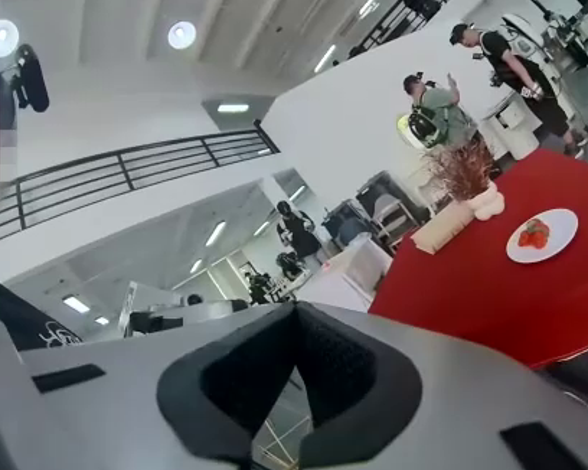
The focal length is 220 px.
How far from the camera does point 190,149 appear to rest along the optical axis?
340.6 cm

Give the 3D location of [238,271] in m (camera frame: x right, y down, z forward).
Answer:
(-1.493, 1.011, 5.854)

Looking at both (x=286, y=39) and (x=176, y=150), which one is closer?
(x=176, y=150)

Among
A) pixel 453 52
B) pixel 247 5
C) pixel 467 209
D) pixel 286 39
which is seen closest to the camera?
pixel 467 209

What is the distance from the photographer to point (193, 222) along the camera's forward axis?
389.9 cm

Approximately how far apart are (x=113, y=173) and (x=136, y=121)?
1.167 meters

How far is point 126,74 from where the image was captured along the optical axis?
302.9cm

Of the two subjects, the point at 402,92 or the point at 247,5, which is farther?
the point at 247,5

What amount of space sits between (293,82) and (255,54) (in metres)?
1.472

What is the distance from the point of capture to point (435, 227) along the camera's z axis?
642 millimetres

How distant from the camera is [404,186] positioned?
10.047 ft

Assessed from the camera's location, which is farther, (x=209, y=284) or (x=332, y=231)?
(x=209, y=284)

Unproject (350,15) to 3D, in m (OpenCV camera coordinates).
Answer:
(1.430, -5.414, 3.684)

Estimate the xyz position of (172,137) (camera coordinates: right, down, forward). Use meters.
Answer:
(-2.165, -1.648, 3.294)

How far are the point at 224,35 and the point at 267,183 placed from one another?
382.8 cm

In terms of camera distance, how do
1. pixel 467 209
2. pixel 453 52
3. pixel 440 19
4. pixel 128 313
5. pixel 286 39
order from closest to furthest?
pixel 128 313 → pixel 467 209 → pixel 453 52 → pixel 440 19 → pixel 286 39

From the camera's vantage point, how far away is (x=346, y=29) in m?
4.044

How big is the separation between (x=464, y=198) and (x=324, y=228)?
10.830 ft

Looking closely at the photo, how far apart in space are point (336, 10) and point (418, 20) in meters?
2.166

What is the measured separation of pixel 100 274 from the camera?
320.3cm

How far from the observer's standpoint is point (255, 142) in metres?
4.363

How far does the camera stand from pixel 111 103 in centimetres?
277.1

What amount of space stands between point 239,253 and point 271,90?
15.156 feet
